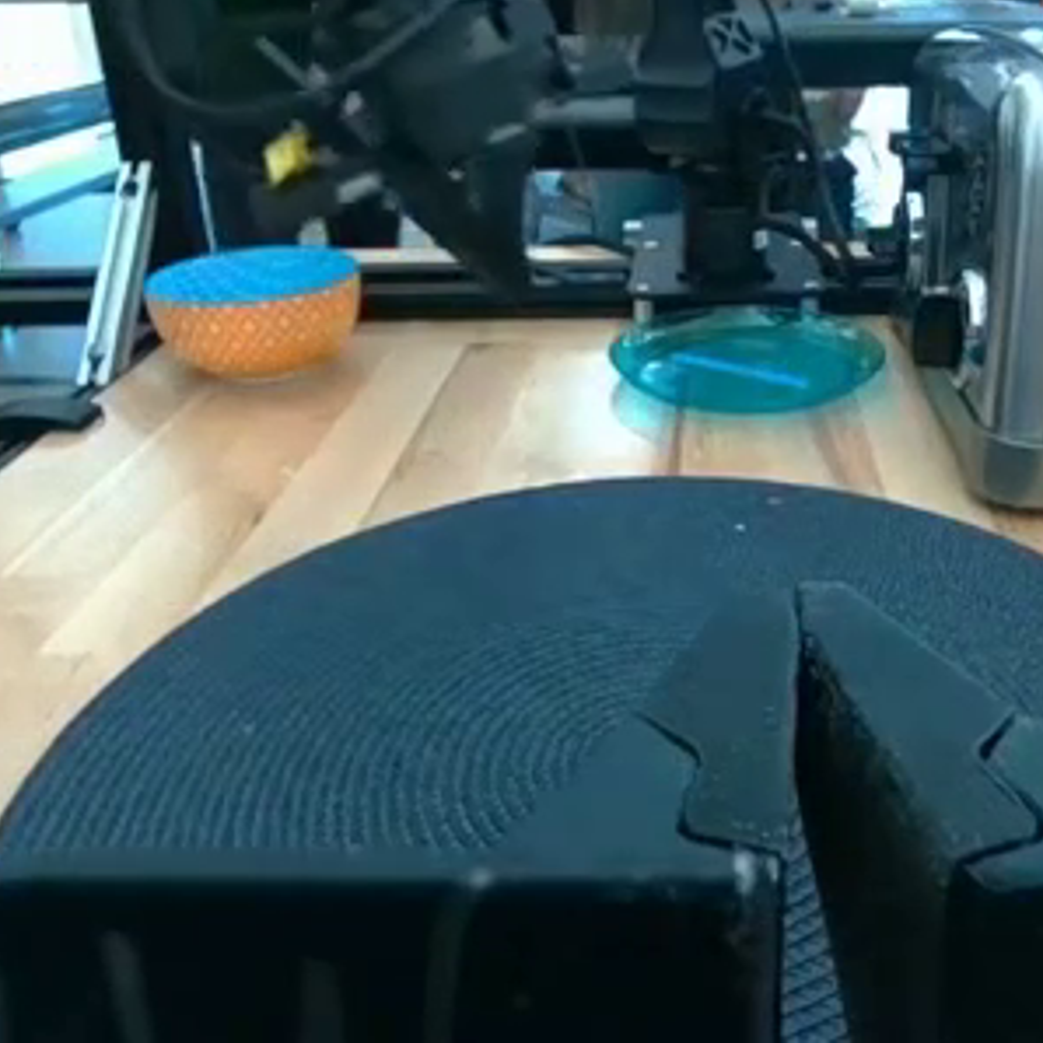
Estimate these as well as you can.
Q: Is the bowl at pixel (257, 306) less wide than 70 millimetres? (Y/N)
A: N.
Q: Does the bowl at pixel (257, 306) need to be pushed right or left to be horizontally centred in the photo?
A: Right.
